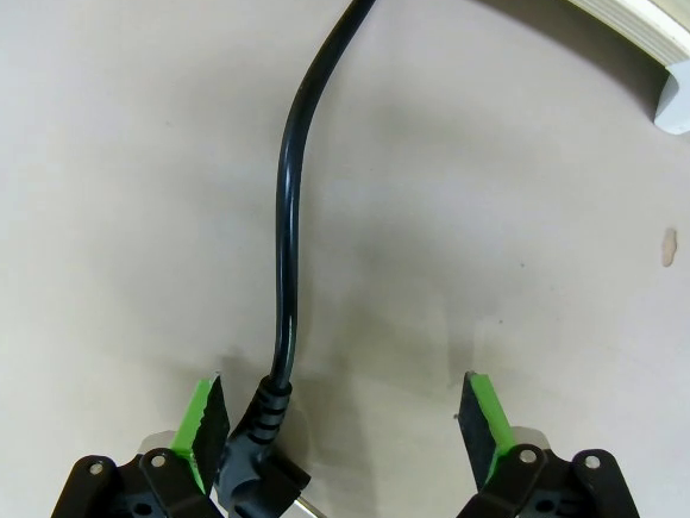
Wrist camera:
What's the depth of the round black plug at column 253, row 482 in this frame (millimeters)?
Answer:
~141 millimeters
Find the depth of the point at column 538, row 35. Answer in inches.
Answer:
~5.3 inches
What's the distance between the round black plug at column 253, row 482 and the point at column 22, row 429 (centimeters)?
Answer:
~14.7 centimeters
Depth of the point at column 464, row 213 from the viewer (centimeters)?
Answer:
~14.7 centimeters
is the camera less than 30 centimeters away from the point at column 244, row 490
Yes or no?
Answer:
Yes
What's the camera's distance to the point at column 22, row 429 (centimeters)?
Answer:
~17.4 centimeters
